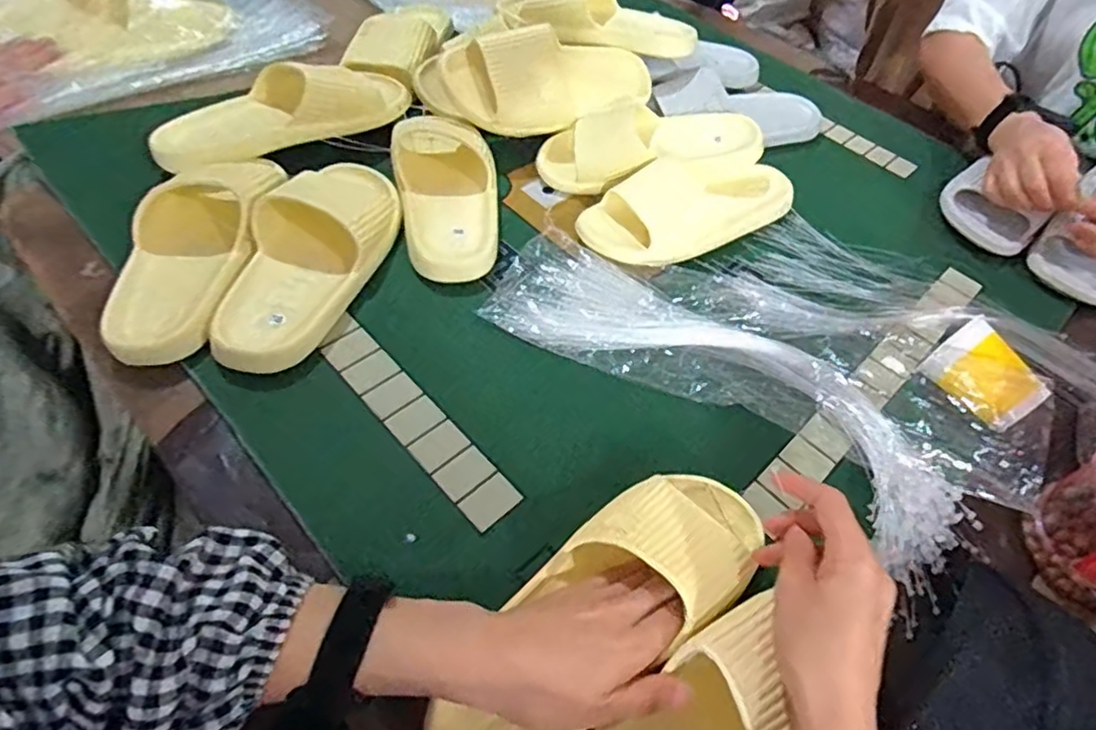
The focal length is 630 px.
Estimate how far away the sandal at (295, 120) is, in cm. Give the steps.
Opposite edges: (149, 148), (407, 87)
Physical span ≈ 27.6 cm
Span in pixels = √((407 - 149)² + (148 - 87)²) = 265 px
Depth = focal length × physical span / span in pixels = 630 × 27.6 / 265 = 65.6 cm
